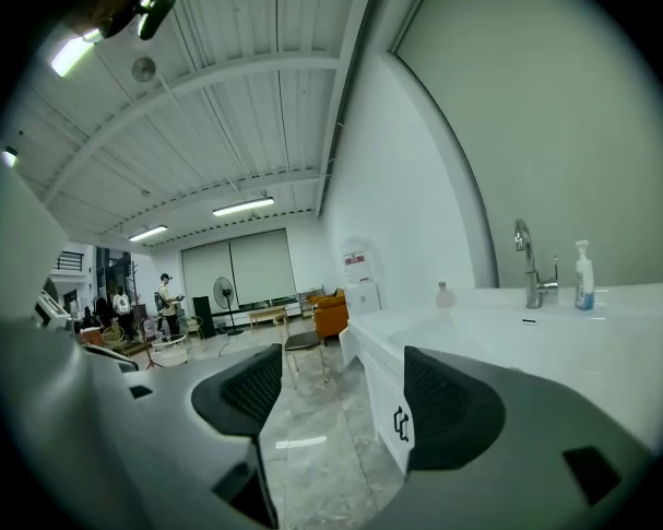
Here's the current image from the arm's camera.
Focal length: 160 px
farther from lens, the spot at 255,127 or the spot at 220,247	the spot at 220,247
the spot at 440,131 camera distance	62 centimetres
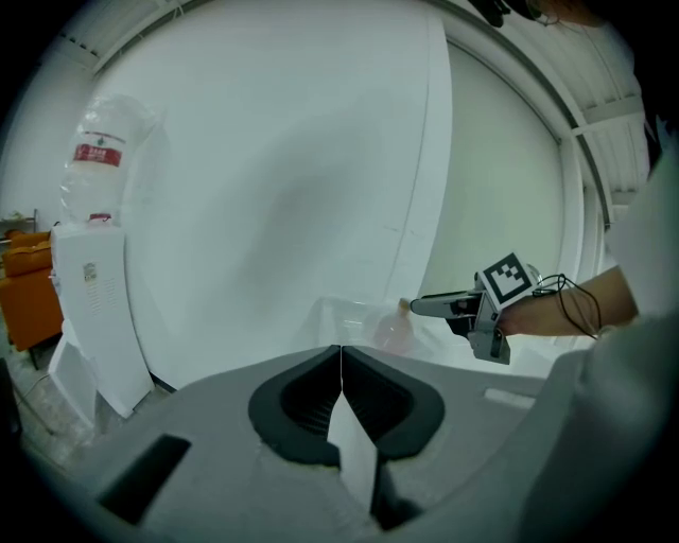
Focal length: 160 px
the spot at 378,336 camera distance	32 centimetres
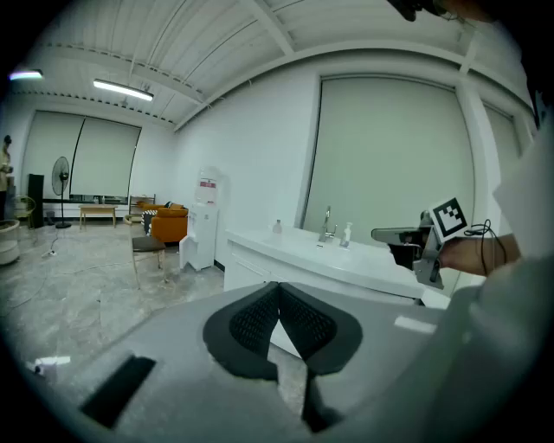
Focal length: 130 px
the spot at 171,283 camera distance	112 centimetres
